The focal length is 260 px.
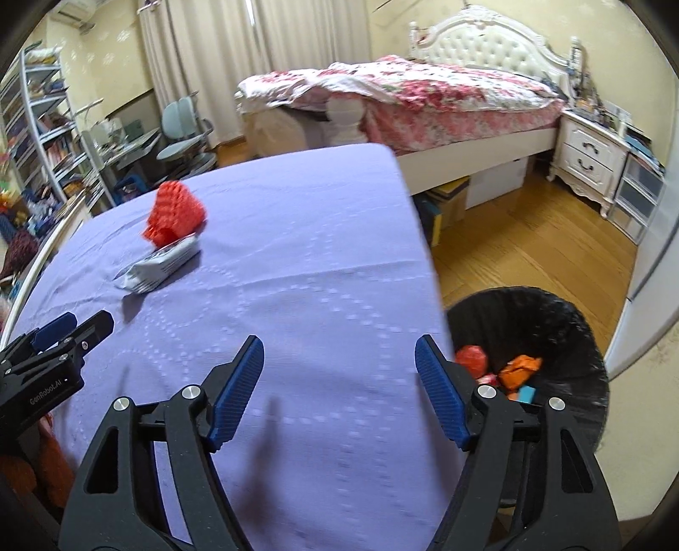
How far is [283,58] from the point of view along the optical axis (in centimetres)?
203.2

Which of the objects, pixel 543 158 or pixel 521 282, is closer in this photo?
pixel 521 282

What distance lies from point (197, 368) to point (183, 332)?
0.119 feet

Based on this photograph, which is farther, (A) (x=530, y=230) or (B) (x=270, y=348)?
(A) (x=530, y=230)

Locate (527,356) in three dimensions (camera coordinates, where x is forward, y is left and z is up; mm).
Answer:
(288, -265, -117)

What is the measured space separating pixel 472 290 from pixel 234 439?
913 millimetres

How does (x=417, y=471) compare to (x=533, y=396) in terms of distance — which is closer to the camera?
(x=417, y=471)

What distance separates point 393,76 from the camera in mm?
704

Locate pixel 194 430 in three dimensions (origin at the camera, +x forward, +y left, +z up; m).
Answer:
(0.053, 0.039, -0.042)

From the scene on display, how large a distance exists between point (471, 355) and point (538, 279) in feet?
2.846

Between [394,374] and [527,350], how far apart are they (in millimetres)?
302

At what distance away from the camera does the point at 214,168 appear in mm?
2058

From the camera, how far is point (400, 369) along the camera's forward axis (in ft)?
0.409

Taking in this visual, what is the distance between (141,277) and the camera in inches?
7.36

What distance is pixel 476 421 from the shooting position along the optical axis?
61mm

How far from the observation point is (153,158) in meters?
1.972

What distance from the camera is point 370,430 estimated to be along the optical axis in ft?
0.347

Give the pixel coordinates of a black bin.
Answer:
(564, 321)
